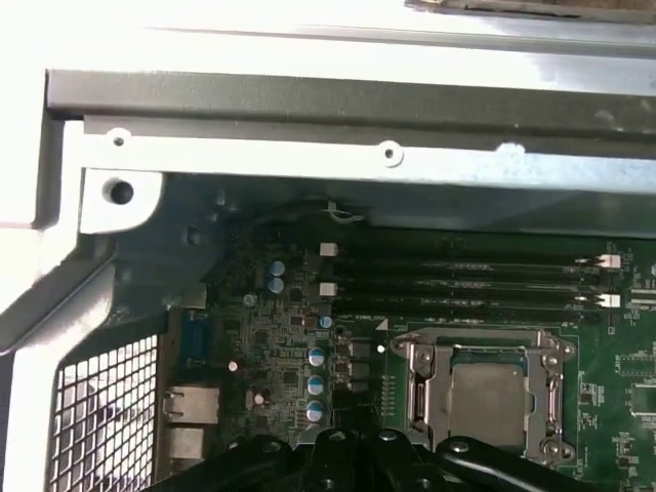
What depth does the camera see the green motherboard at (626,369) at in centimetres? Reply in plain English.
Relative to the camera, the green motherboard at (626,369) sits at a depth of 22.4 cm.
I'd like the distance from the camera to the spot at (627,196). In centimetres, please. Reply in plain English.
The distance between the lens and the spot at (627,196) is 7.9 cm.
Let me know the depth of the spot at (498,264). In centimetres, please. Reply in plain English.
From the lens, the spot at (498,264) is about 22.3 cm away.
I'd like to know which is nearer the camera: the spot at (532,345) or the spot at (586,84). Reply in plain English.
In the depth comparison of the spot at (532,345) and the spot at (586,84), the closer one is the spot at (532,345).
For this photo, is the spot at (303,355) or the spot at (418,22) closer to the camera? Reply in plain English.
In this photo, of the spot at (303,355) and the spot at (418,22), the one closer to the camera is the spot at (303,355).
From this vantage point, how far off is the spot at (552,287) in centimetres? Reply in plain English.
From the lens, the spot at (552,287) is about 22.2 cm away.
